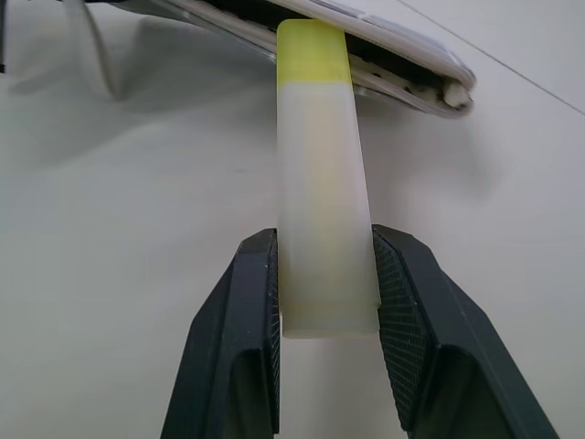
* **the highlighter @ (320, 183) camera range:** 3.7 inches
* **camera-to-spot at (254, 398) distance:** 2.4 inches
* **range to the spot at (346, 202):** 3.6 inches
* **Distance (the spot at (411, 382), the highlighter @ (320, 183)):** 2.0 inches
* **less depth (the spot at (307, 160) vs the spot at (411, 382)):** The spot at (411, 382)
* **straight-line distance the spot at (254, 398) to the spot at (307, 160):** 2.3 inches
